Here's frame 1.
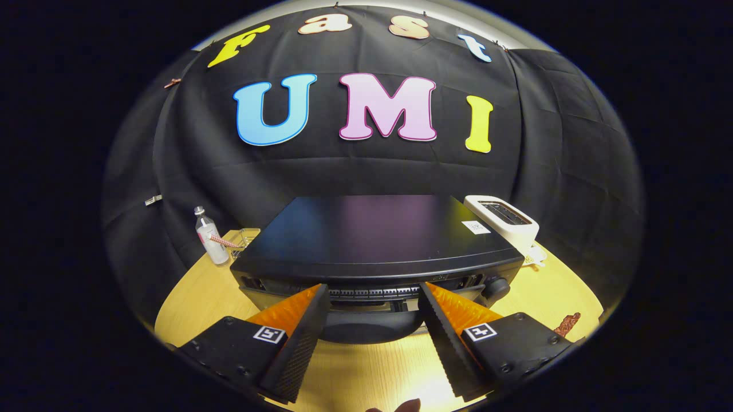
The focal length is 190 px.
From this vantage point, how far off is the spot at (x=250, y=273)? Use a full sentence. The spot at (x=250, y=273) lies at roughly 144 millimeters from the camera.
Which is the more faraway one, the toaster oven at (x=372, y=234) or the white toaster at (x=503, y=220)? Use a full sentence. Of the toaster oven at (x=372, y=234) and the white toaster at (x=503, y=220), the more remote from the camera is the white toaster.
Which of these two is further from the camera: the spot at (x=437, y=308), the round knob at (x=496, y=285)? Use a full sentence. Comparing the round knob at (x=496, y=285) and the spot at (x=437, y=308), the more distant object is the round knob at (x=496, y=285).
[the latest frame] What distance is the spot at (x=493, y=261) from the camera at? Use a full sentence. Judging by eye, the spot at (x=493, y=261) is 159 millimeters from the camera.
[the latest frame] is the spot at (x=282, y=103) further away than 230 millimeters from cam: yes
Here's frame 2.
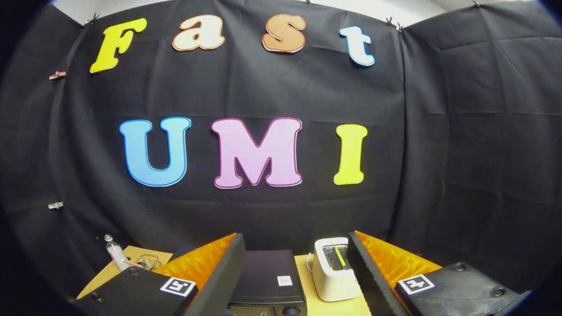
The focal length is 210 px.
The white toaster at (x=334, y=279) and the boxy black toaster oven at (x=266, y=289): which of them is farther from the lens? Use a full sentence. Between the boxy black toaster oven at (x=266, y=289) and the white toaster at (x=334, y=279), the one that lies farther from the camera is the white toaster.
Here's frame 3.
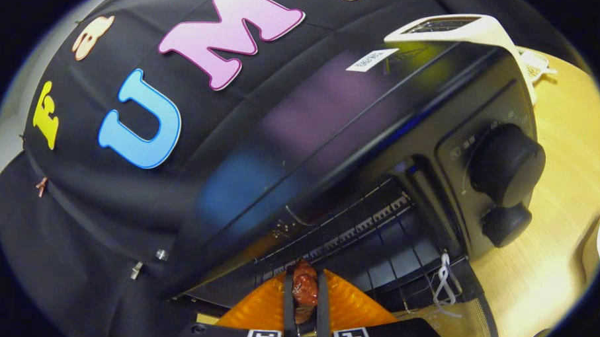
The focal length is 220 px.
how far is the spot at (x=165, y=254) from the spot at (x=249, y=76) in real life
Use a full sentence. Between the spot at (x=249, y=76) and the spot at (x=165, y=254), the distance is 563 millimeters.
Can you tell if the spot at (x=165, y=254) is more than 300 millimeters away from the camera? yes
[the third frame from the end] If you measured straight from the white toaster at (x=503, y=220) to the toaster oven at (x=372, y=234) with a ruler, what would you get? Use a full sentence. The distance from the white toaster at (x=503, y=220) to the toaster oven at (x=372, y=234) is 294 millimeters.
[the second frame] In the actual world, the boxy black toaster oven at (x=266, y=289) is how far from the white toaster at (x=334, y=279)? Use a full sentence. The straight-line distance between the boxy black toaster oven at (x=266, y=289) and the white toaster at (x=334, y=279) is 175 millimeters.
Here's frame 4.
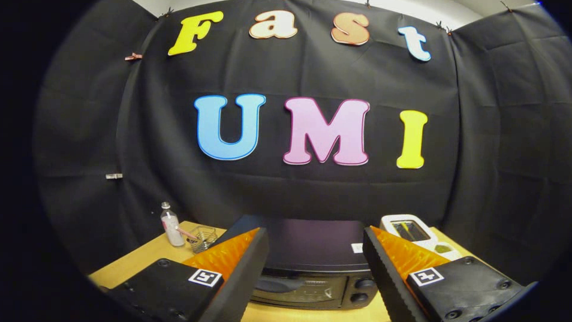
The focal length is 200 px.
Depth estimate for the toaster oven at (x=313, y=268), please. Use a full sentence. From where the picture was taken, the toaster oven at (x=313, y=268) is about 271 millimeters away.
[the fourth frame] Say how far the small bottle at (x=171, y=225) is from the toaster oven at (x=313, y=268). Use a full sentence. Taking depth into account, the small bottle at (x=171, y=225) and the toaster oven at (x=313, y=268) are 483 millimeters apart.
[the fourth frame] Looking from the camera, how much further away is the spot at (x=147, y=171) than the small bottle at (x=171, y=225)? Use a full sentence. From the viewpoint, the spot at (x=147, y=171) is farther than the small bottle at (x=171, y=225) by approximately 272 millimeters.
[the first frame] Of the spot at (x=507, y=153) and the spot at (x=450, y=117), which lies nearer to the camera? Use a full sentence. Between the spot at (x=507, y=153) and the spot at (x=450, y=117), the one more in the foreground is the spot at (x=450, y=117).
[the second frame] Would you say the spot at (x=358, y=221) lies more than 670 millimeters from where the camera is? yes
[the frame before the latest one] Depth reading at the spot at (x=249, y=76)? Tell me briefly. The depth at the spot at (x=249, y=76) is 528 millimeters.
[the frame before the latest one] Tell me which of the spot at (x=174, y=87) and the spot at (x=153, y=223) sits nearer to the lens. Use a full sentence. Comparing the spot at (x=174, y=87) with the spot at (x=153, y=223), the nearer to the camera is the spot at (x=174, y=87).
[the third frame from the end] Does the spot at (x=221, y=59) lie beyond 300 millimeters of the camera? yes
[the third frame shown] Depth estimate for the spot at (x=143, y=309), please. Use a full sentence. The camera sees the spot at (x=143, y=309) at a depth of 524 millimeters.
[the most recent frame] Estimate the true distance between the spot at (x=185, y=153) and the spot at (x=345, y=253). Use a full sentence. The spot at (x=185, y=153) and the spot at (x=345, y=253) are 780 millimeters apart.
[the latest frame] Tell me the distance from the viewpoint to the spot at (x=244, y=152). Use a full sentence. Relative to the camera, the spot at (x=244, y=152) sits at a depth of 801 millimeters.
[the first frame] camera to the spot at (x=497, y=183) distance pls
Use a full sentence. The estimated depth of the spot at (x=497, y=183) from the camera is 774 millimeters.
